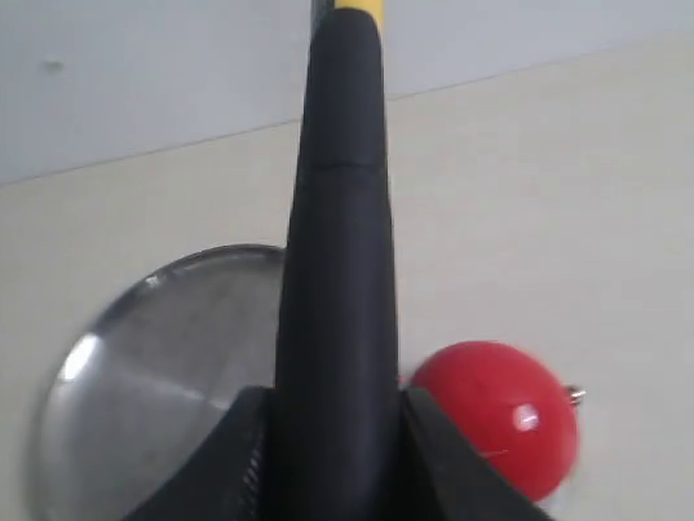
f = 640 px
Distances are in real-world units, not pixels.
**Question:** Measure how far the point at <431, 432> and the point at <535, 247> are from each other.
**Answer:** 38.0 cm

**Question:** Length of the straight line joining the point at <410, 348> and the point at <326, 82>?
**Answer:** 32.3 cm

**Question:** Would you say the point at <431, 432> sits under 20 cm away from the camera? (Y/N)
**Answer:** Y

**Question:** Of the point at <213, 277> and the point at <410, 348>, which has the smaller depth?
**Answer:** the point at <410, 348>

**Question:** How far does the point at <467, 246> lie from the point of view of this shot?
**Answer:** 47.6 cm

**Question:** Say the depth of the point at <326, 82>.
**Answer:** 13.6 cm

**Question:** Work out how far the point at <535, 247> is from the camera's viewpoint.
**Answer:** 45.5 cm

